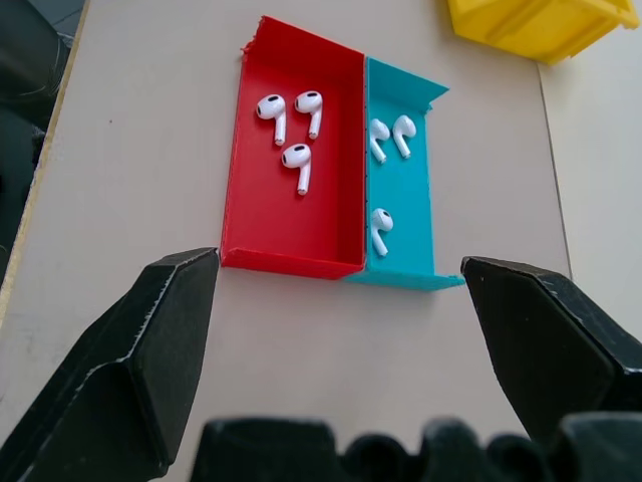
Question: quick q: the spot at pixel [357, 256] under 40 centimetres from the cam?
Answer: yes

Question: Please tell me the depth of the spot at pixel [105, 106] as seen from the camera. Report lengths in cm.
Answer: approximately 21.5 centimetres

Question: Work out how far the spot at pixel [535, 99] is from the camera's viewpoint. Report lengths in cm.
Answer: approximately 38.9 centimetres

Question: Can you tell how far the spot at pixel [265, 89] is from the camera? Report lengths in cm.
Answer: approximately 25.9 centimetres

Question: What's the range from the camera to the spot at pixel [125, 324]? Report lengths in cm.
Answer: approximately 6.3 centimetres

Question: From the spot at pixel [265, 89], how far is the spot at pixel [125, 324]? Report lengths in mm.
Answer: approximately 225 millimetres

